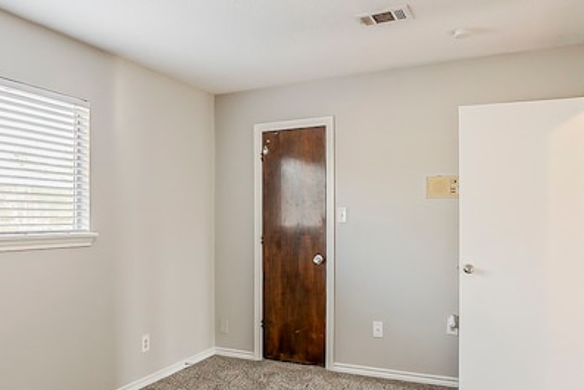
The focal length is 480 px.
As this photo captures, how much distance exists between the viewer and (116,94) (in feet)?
11.3

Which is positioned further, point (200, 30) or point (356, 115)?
point (356, 115)

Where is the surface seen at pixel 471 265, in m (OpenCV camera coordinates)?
(1.23, 0.49, 3.34)

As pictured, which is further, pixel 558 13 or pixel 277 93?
pixel 277 93

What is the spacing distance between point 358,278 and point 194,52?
2.14 metres

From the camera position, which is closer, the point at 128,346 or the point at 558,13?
the point at 558,13

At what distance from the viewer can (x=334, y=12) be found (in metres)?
2.79

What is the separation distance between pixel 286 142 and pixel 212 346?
2009 millimetres

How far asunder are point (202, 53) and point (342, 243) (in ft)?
6.00

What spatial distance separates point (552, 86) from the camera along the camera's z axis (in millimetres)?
3467

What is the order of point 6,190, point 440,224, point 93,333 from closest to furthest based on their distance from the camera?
point 6,190
point 93,333
point 440,224

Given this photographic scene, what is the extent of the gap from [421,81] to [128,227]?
2467 mm

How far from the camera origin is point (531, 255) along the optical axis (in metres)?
3.21

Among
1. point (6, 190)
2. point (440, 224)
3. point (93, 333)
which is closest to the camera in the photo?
point (6, 190)

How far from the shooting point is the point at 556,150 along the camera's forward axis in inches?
126

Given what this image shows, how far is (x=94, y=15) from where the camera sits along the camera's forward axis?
273 centimetres

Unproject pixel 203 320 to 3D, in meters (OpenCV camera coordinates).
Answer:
(-0.81, 1.15, 4.31)

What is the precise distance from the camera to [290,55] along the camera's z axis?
3.47m

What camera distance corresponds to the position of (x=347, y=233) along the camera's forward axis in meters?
3.98

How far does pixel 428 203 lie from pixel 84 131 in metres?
2.53

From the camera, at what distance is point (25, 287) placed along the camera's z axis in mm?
2672

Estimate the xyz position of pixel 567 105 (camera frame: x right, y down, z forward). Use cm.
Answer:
(176, -57, 321)

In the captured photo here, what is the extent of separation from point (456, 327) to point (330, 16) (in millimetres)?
2371
